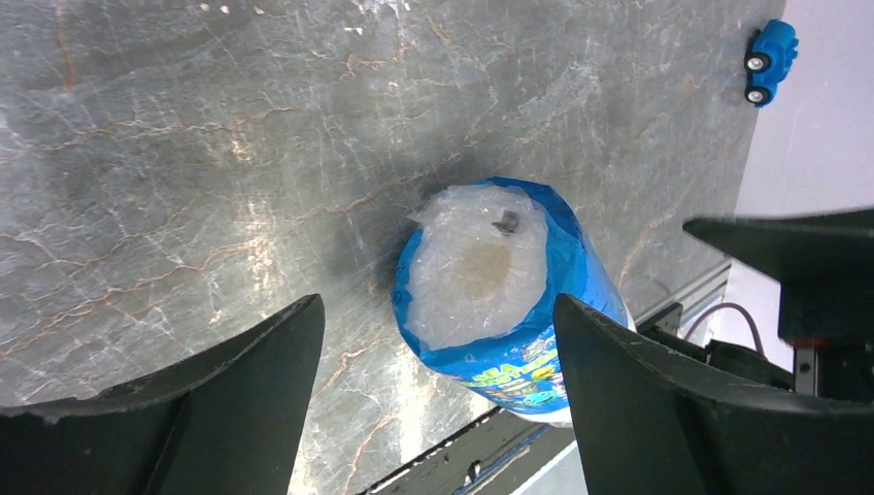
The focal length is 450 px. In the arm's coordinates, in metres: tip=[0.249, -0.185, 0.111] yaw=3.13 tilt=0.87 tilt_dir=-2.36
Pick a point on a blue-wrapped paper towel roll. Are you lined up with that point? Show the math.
Blue-wrapped paper towel roll: at (499, 253)
Where the gripper would land if lowered straight down: (307, 238)
Error right in the picture ≈ 0.062 m
Error up in the picture ≈ -0.002 m
Picture right, in the arm's axes = (cos(yaw), sin(yaw)) = (cos(3.13), sin(3.13)) = (-1.000, 0.012)
Picture up, in the arm's axes = (-sin(yaw), cos(yaw)) = (-0.012, -1.000)
Move = error right × picture right + error up × picture up = 0.062 × (-1.000, 0.012) + (-0.002) × (-0.012, -1.000) = (-0.062, 0.003) m
Goal = tip + move = (0.249, -0.185) + (-0.062, 0.003) = (0.187, -0.182) m
Distance to move = √((-0.062)² + 0.003²) = 0.062 m
Lined up (within 0.02 m)? 0.062 ≥ 0.02, so no
